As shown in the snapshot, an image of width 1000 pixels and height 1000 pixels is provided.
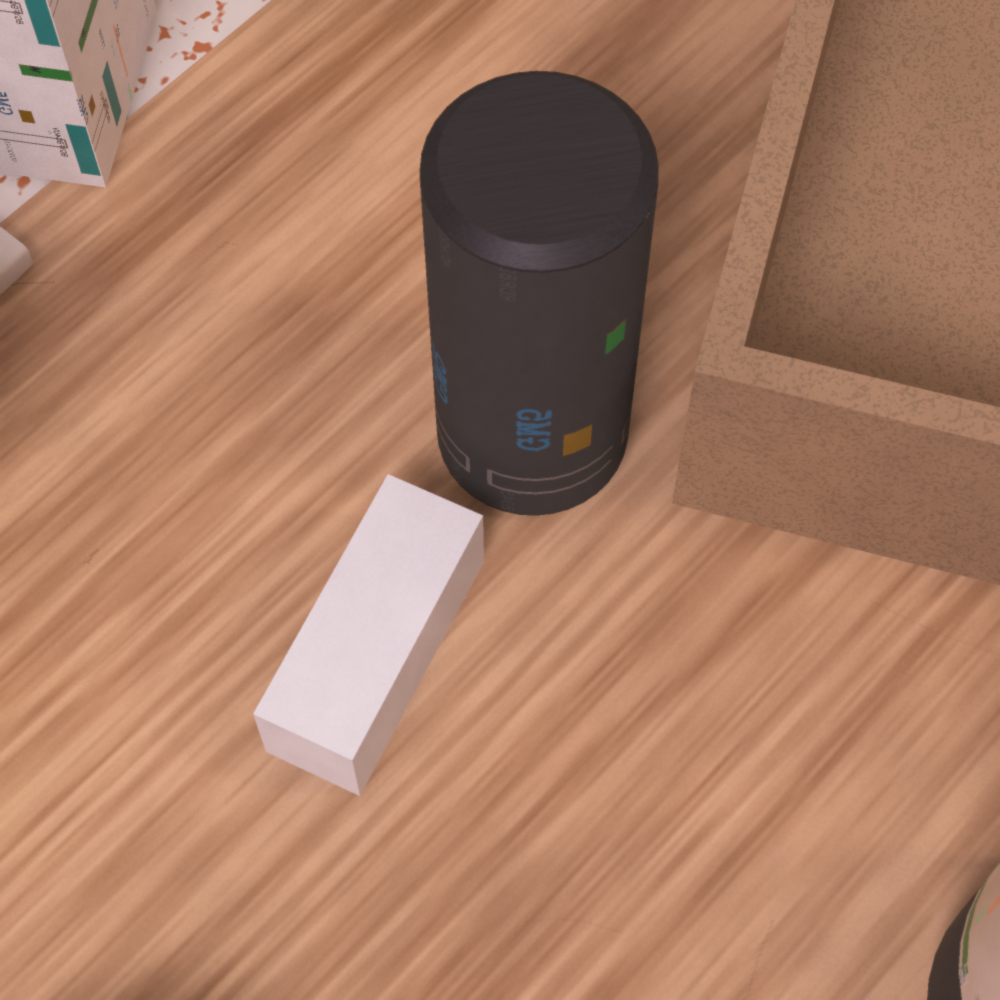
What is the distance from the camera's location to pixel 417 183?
23.83 inches

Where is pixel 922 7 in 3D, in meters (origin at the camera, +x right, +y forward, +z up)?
(0.130, 0.629, 0.152)

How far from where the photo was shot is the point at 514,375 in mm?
484

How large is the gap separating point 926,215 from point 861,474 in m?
0.116

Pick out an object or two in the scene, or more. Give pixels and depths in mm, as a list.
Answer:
- can (536, 284): 446 mm

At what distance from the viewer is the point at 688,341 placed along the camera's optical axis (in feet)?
1.909

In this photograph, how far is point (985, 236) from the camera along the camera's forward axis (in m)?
0.593

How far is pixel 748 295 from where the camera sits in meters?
0.501

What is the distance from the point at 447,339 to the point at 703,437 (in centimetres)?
7.5

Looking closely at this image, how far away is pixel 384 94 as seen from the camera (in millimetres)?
619

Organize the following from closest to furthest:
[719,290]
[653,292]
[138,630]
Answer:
[719,290] < [138,630] < [653,292]

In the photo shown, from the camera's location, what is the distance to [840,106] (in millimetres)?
613

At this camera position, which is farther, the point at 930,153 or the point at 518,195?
the point at 930,153

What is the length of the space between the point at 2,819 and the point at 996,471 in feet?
0.869

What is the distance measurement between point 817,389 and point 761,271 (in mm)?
35

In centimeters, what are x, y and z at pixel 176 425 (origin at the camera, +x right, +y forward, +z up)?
(-9.1, 57.1, 2.1)

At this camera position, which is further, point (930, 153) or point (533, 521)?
point (930, 153)

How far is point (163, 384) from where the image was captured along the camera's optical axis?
577 mm
